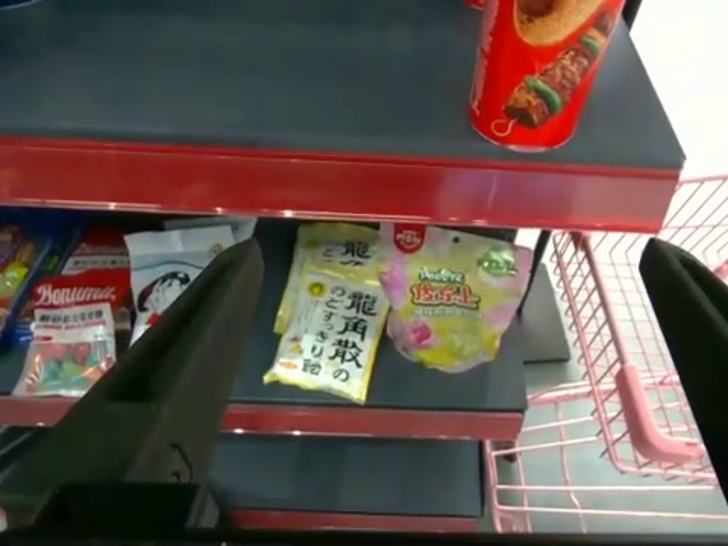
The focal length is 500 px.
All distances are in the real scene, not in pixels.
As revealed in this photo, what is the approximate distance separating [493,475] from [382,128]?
847 mm

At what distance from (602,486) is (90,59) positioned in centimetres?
112.3

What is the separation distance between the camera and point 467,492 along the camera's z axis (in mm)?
943

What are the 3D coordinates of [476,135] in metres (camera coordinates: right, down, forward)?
(0.066, -0.079, 0.282)

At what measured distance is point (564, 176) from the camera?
10.87 inches

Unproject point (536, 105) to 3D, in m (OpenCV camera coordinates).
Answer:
(0.090, -0.088, 0.251)

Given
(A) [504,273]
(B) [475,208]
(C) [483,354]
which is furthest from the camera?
(C) [483,354]

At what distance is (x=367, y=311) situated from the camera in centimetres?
68.1

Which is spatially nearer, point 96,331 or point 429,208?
point 429,208

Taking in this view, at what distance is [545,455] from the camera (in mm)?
1031

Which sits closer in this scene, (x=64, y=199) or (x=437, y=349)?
(x=64, y=199)

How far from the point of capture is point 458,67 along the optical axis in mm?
329

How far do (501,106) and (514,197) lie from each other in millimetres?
54

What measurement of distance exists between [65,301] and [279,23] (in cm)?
50.8

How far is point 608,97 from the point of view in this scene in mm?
304

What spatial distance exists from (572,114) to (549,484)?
0.949 m

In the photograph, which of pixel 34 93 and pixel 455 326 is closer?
pixel 34 93

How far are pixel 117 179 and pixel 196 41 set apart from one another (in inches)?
4.88

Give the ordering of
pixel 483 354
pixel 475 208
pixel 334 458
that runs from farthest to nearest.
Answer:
pixel 334 458 > pixel 483 354 > pixel 475 208

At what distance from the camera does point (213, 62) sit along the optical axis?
1.111 feet

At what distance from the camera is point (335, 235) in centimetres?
76.9

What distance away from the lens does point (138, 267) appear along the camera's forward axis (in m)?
0.707

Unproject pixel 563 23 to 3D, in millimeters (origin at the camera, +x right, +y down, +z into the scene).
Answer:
(90, -112, 215)
